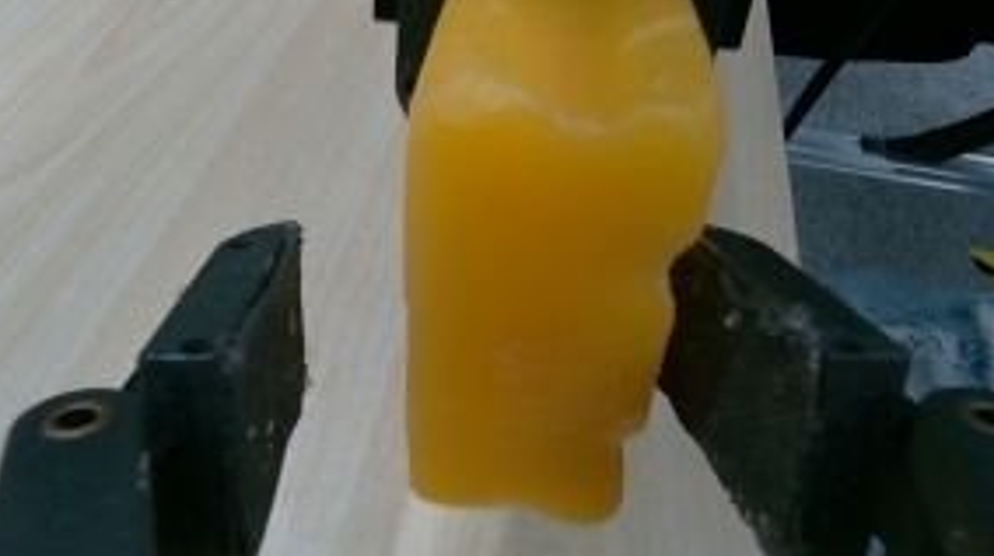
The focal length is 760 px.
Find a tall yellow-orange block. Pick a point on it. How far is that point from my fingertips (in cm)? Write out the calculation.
Where the fingertips would meet: pixel (488, 274), depth: about 11.4 cm
Tall yellow-orange block: pixel (565, 113), depth: about 7.2 cm
Forward = object depth - fingertip depth = 7.2 - 11.4 = -4.2 cm
Right of the fingertips: about 0.4 cm
Down from the fingertips: about -1.8 cm
Distance = sqrt(forward^2 + right^2 + down^2) = sqrt((-4.2)^2 + 0.4^2 + (-1.8)^2) = 4.6 cm
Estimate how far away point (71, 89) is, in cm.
27.9
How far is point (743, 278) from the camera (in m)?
0.083
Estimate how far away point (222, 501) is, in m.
0.071
